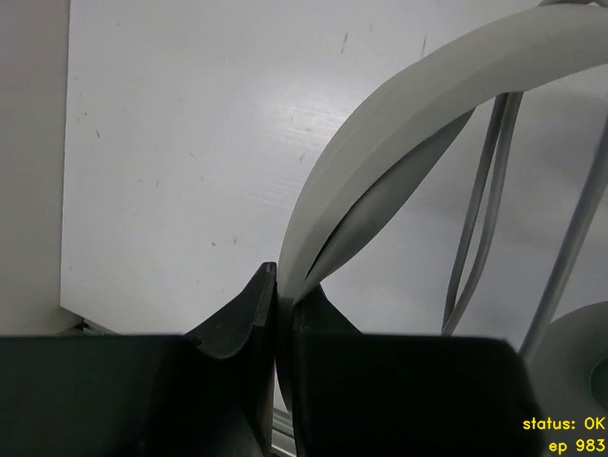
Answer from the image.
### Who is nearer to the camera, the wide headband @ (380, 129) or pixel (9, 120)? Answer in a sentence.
Looking at the wide headband @ (380, 129) and pixel (9, 120), the camera sits closer to the wide headband @ (380, 129).

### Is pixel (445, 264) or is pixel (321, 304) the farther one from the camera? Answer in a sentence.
Of pixel (445, 264) and pixel (321, 304), the camera is farther from pixel (445, 264).

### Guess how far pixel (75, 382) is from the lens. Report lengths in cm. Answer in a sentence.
Pixel (75, 382) is at a depth of 3.1 cm.

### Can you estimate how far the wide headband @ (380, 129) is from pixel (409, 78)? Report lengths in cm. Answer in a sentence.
The direct distance between pixel (409, 78) and the wide headband @ (380, 129) works out to 1.5 cm.

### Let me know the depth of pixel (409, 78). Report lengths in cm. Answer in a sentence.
In this image, the depth of pixel (409, 78) is roughly 8.7 cm.

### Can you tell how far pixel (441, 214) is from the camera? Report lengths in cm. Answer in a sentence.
The camera sees pixel (441, 214) at a depth of 31.4 cm.

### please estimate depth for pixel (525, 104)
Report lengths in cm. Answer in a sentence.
The range from the camera to pixel (525, 104) is 27.8 cm.

